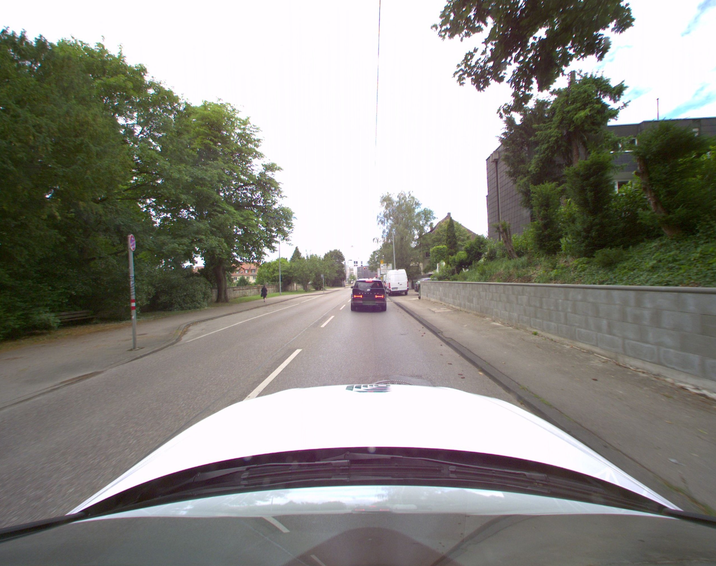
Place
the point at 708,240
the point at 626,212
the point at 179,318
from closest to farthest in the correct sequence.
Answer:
the point at 708,240 < the point at 626,212 < the point at 179,318

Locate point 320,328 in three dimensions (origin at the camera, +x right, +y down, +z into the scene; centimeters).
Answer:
(-122, 146, 890)

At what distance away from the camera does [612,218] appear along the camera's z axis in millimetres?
7424

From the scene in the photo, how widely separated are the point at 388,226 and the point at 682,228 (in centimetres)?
3466

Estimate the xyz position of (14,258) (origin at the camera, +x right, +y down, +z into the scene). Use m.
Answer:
(-11.88, -0.85, 9.74)

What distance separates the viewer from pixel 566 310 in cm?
544

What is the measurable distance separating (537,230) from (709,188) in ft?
14.0

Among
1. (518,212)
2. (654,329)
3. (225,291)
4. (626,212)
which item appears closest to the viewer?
(654,329)

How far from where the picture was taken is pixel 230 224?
19362mm

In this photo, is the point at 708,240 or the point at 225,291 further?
the point at 225,291

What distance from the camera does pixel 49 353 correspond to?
7.27 meters

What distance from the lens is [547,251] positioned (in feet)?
33.1

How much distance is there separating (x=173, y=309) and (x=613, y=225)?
873 inches

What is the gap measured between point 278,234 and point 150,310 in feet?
37.3

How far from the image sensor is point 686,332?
3375 millimetres

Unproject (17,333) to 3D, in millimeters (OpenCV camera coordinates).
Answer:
(-11881, 1736, 9850)

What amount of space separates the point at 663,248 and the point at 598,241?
155cm

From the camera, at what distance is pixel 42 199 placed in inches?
282

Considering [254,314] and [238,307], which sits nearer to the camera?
[254,314]

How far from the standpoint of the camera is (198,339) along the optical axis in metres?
8.61

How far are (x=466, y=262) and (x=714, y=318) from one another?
14599mm

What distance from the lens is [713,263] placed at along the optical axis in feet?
15.3

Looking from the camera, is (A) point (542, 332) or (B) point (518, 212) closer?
(A) point (542, 332)
